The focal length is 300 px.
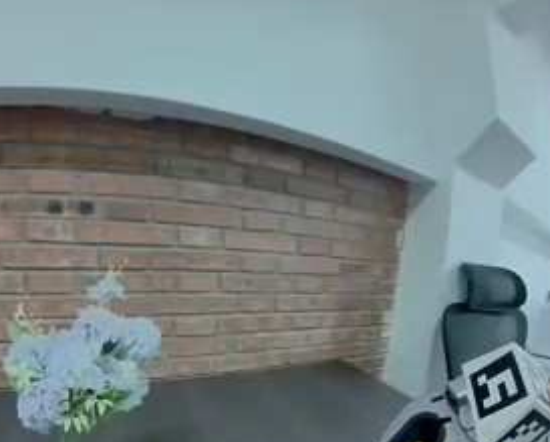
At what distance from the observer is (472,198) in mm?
1062

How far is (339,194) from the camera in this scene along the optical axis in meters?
1.01

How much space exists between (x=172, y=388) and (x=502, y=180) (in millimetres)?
1416

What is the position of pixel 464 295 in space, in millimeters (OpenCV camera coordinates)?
(671, 231, 965)

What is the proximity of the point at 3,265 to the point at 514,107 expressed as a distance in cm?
157.6

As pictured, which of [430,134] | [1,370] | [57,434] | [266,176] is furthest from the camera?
[430,134]

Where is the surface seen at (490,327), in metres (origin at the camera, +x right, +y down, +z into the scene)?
(0.774, 0.336, 0.917)

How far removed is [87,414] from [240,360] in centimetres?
67.6

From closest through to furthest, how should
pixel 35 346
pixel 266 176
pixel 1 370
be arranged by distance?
pixel 35 346, pixel 1 370, pixel 266 176

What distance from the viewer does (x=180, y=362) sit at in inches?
28.59

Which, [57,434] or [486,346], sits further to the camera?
[486,346]

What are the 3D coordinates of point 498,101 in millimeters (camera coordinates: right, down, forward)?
(704, -414, 881)

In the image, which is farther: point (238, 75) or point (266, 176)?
point (266, 176)

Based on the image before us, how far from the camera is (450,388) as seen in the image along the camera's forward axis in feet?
0.84

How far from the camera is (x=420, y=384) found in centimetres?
95.2

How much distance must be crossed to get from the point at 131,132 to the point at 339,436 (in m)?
0.84

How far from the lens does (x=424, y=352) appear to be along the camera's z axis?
97.4 centimetres

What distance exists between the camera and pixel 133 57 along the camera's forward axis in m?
0.59

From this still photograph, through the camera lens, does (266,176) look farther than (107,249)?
Yes

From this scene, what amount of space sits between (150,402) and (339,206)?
0.80m

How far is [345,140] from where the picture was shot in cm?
85.0

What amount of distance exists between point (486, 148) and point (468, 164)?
8.4 cm

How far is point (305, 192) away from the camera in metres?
0.94
